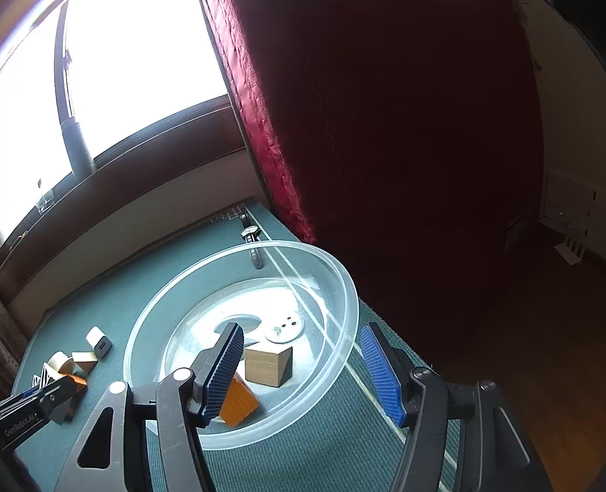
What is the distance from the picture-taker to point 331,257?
21.8 centimetres

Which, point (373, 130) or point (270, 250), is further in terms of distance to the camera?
point (373, 130)

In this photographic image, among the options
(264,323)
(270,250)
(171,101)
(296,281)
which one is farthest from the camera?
(171,101)

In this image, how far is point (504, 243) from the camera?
623 mm

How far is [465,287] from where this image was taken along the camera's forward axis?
577 mm

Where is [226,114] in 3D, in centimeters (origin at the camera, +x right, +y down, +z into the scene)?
(-17.3, -30.3, 46.5)

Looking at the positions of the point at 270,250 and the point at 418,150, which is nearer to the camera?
the point at 270,250

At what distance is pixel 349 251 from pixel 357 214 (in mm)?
60

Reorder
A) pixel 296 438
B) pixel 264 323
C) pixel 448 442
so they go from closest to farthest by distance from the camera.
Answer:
pixel 448 442, pixel 296 438, pixel 264 323

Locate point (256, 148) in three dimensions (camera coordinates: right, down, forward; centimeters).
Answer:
(-8.3, -17.8, 40.5)

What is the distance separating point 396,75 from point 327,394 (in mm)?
424

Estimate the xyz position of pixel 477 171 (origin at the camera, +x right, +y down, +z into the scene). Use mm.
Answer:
(401, -182, 425)

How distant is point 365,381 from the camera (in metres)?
0.143

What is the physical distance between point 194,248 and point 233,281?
0.567ft

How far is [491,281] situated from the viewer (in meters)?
0.672

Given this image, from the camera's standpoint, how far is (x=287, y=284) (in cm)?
25.6

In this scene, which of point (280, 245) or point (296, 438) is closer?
point (296, 438)

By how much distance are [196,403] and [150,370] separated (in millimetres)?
172

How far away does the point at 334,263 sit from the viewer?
21.1 cm

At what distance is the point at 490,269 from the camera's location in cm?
62.9

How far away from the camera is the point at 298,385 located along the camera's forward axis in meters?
0.152

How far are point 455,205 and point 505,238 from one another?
43.5cm

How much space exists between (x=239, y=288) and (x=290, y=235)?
0.116 m
